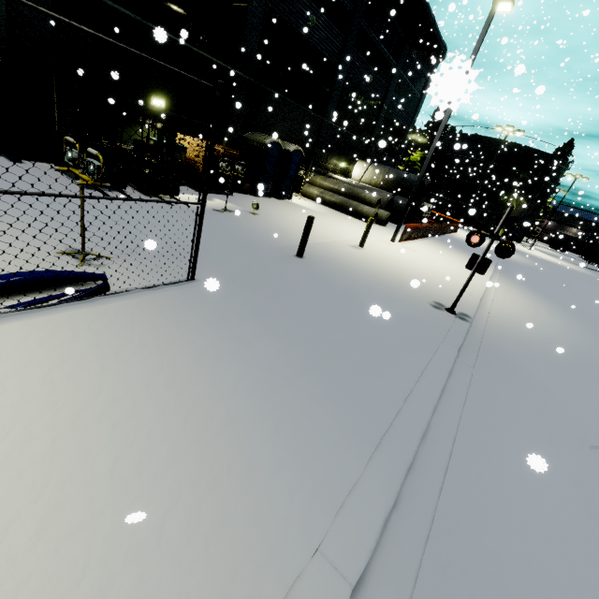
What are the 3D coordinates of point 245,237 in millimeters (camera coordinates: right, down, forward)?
(-1648, -1906, 9172)

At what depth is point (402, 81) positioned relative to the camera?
26.4 m

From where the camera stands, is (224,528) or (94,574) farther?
(224,528)

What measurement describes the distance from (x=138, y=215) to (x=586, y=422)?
1102cm

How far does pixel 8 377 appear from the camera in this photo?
276 cm

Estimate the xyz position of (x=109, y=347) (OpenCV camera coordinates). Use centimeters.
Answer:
(-218, 55, 344)

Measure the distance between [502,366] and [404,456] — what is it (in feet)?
15.7

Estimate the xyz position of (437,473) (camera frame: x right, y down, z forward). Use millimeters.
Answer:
(1584, 1993, 3438)

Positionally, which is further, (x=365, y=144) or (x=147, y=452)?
(x=365, y=144)

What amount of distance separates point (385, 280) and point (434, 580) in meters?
7.12

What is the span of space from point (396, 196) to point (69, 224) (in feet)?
71.5

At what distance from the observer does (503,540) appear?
3.04 metres

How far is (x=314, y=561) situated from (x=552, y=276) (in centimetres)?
2949

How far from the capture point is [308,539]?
230 cm

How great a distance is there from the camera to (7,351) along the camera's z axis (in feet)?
9.86

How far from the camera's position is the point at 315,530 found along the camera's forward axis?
93.4 inches

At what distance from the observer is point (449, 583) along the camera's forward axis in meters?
2.56

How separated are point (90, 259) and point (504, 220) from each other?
28.6 feet

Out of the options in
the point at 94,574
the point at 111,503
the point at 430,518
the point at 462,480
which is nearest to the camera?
the point at 94,574

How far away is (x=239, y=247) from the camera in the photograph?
8.20 meters

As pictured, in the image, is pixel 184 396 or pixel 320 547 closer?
pixel 320 547

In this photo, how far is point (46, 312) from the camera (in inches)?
144

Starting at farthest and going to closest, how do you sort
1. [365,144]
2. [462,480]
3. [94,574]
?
[365,144]
[462,480]
[94,574]
